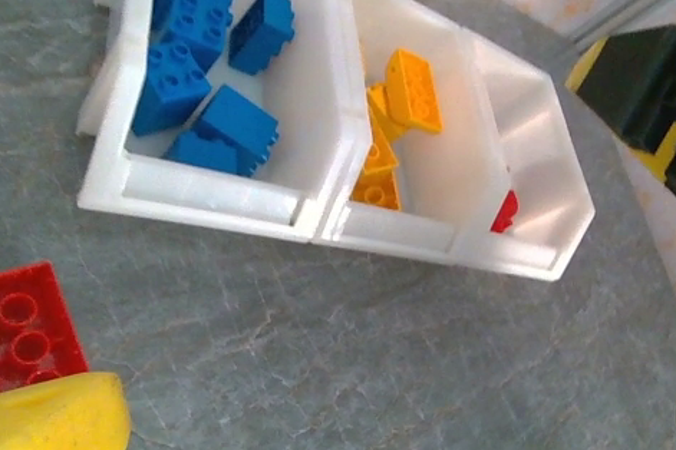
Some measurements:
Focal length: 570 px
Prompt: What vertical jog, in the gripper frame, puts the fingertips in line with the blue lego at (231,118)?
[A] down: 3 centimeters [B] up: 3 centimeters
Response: A

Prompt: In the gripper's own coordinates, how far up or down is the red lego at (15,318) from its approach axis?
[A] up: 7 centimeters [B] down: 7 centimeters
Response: B

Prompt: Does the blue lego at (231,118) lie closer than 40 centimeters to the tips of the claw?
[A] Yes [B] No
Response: A

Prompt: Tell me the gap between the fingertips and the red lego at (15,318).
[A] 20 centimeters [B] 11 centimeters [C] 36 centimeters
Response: A

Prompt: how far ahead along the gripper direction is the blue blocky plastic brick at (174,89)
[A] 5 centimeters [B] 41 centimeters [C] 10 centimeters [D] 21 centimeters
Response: D

